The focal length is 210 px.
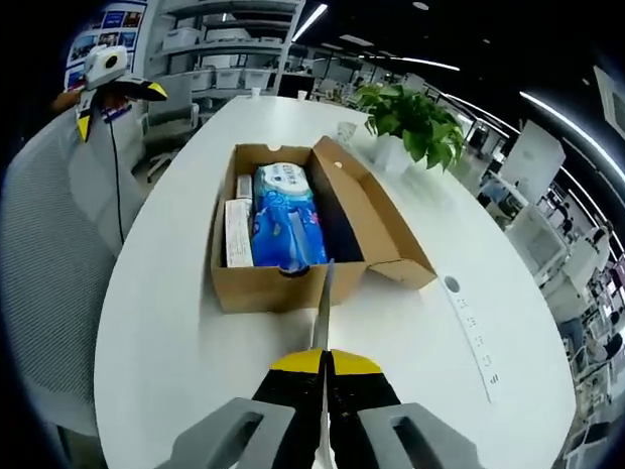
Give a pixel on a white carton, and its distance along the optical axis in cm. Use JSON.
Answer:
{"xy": [238, 234], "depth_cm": 23.8}

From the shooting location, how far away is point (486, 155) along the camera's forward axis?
160.94 inches

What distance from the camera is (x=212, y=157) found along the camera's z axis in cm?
48.5

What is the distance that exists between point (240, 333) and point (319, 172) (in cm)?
27.8

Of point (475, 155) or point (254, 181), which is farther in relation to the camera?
point (475, 155)

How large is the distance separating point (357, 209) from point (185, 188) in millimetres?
343

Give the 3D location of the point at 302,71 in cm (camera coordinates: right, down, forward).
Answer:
(-37.8, -495.9, 505.1)

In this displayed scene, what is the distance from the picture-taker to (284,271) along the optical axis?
193mm

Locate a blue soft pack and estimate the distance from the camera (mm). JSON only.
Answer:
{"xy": [285, 219], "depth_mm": 273}

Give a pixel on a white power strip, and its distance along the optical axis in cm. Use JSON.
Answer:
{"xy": [472, 330], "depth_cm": 27.6}

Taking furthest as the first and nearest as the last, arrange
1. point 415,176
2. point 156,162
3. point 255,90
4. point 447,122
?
point 156,162 > point 255,90 > point 415,176 > point 447,122

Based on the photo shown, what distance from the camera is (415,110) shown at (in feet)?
1.53

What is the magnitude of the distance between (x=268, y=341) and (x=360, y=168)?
1.327 feet

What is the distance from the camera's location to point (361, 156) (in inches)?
27.19

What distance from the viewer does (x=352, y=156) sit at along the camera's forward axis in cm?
44.5

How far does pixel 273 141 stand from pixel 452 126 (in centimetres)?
54.4

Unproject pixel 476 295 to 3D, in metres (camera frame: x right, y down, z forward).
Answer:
(0.348, 0.123, 0.342)

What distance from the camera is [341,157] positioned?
17.34 inches

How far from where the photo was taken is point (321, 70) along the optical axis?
197.31 inches

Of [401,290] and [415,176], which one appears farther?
[415,176]
